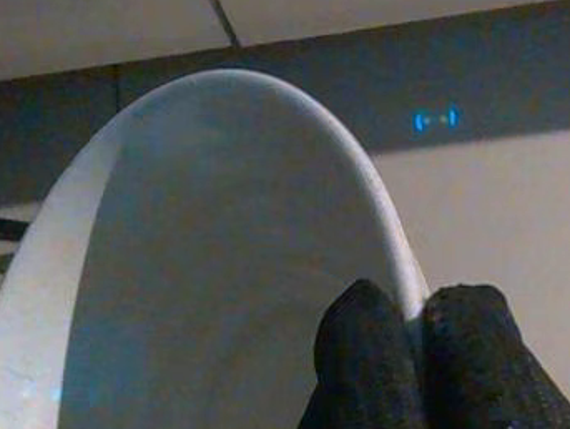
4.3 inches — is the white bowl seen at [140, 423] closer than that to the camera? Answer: no
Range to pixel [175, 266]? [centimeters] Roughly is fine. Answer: It's 20 centimeters away.
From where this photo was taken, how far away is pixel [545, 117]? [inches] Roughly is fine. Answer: It's 25 inches away.
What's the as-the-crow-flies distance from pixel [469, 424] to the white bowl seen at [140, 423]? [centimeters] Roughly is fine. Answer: About 15 centimeters, straight-line.
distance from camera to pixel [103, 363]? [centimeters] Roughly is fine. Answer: That's 20 centimeters.
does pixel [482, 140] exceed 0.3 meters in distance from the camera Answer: yes
